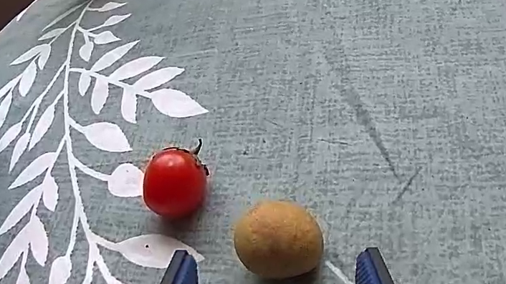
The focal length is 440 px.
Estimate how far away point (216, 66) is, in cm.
23.9
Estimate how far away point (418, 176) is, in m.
0.16
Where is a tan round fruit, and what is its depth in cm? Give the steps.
Location: (278, 239)
Opposite edges: (234, 239), (322, 239)
Size in pixels = 322 - 234 = 88 px
True size ≈ 2.9 cm
Depth = focal length * true size / size in pixels = 440 * 2.9 / 88 = 14.5 cm
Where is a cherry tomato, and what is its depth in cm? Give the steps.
Location: (174, 174)
Opposite edges: (168, 148), (182, 216)
Size in pixels = sqrt((182 - 168)^2 + (216 - 148)^2) = 69 px
True size ≈ 2.8 cm
Depth = focal length * true size / size in pixels = 440 * 2.8 / 69 = 17.9 cm
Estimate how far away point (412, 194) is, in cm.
15.6
